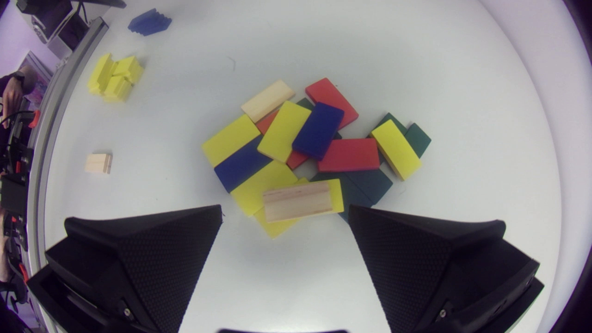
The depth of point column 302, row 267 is 5 in.
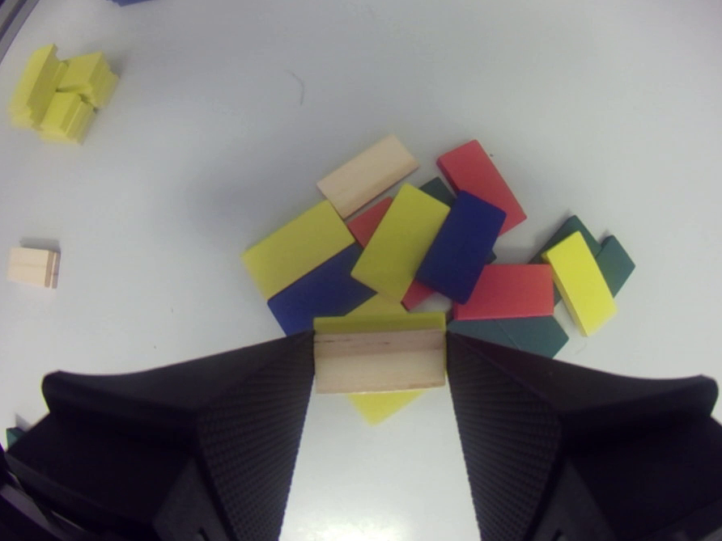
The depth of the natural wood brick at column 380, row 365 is 6 in.
